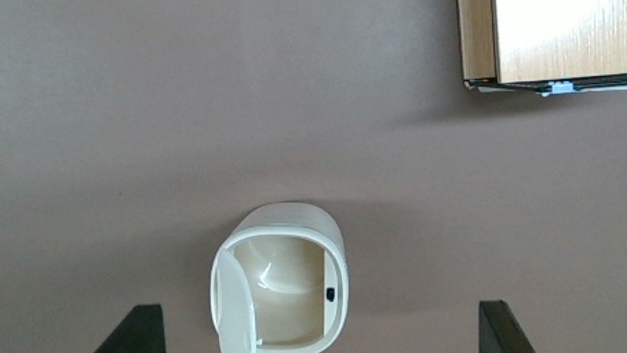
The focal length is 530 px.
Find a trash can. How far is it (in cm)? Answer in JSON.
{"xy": [279, 276], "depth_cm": 63.1}
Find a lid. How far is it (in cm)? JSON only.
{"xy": [236, 313], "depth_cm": 50.6}
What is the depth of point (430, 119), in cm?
64.3
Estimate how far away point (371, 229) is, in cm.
65.0
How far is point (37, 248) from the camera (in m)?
0.641
